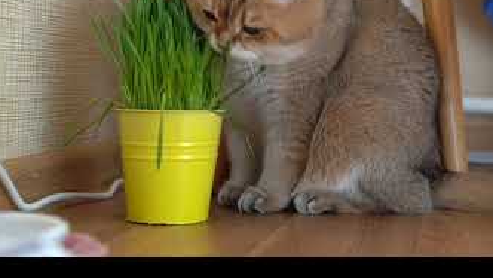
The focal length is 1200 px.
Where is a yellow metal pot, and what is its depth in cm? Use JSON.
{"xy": [175, 167], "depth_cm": 126.7}
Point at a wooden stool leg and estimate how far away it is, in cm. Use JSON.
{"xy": [443, 37], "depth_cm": 147.8}
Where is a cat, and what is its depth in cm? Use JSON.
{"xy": [328, 88], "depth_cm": 141.4}
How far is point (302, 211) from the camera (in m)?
1.35
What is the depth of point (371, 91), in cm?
139.6
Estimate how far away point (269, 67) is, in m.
1.39
